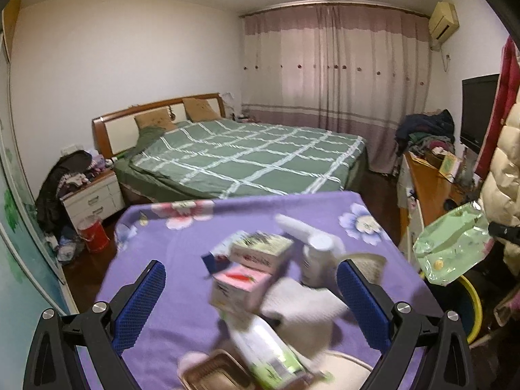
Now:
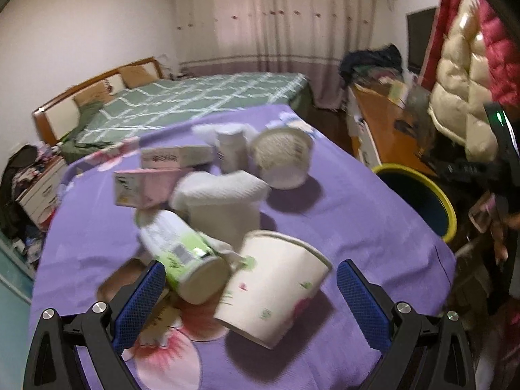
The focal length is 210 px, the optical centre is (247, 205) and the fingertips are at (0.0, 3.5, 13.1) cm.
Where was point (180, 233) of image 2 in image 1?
[276, 348]
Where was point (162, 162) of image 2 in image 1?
[253, 263]
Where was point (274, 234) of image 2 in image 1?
[349, 357]
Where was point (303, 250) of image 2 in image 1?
[366, 371]
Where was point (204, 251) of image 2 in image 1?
[297, 367]
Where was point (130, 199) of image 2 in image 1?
[228, 305]
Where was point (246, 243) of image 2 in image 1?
[325, 359]
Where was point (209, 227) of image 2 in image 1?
[293, 337]
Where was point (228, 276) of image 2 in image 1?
[306, 381]
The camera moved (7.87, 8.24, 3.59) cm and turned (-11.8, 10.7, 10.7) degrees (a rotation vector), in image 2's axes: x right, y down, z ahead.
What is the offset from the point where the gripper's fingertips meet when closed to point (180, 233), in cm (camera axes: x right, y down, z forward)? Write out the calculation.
Same point in image 1: (276, 348)
Lens distortion: too large to triangulate
Estimated depth: about 18.4 cm
Right of the camera: about -6.1 cm
Down from the camera: about 2.6 cm
From the fingertips = (right, down, depth) - fingertips = (-6.1, 2.6, 18.4) - (0.0, 3.5, 13.1) = (-6.1, -0.9, 5.3) cm
Between the fingers? no
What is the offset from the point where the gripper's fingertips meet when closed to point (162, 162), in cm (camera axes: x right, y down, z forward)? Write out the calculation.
Same point in image 1: (253, 263)
Lens distortion: too large to triangulate
Estimated depth: about 26.7 cm
Right of the camera: about -11.7 cm
Down from the camera: about -5.9 cm
From the fingertips = (right, down, depth) - fingertips = (-11.7, -5.9, 26.7) - (0.0, 3.5, 13.1) = (-11.7, -9.4, 13.6) cm
Between the fingers? no
